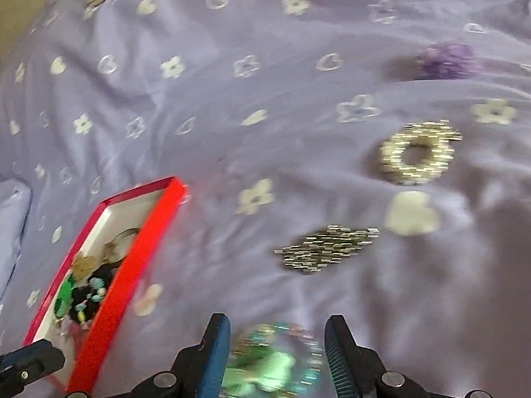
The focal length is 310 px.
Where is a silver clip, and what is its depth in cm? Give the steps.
Pixel: (326, 248)
Edges: (283, 267), (366, 228)
Size in pixels = √((366 − 283)² + (267 − 228)²) = 92 px
Real size ≈ 6.7 cm
Depth = focal length × real size / size in pixels = 310 × 6.7 / 92 = 22.6 cm
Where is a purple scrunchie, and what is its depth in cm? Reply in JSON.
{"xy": [447, 60], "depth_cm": 24.5}
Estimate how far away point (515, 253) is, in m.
0.134
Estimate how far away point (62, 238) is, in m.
0.511
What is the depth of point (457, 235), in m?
0.167
